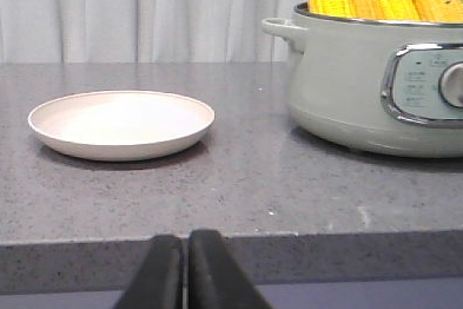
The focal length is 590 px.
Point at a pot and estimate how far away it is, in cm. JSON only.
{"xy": [416, 90], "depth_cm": 51.1}
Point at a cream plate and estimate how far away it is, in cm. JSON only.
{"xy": [103, 125], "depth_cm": 64.2}
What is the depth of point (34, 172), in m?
0.532
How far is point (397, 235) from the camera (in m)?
0.434
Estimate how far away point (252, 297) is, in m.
0.091
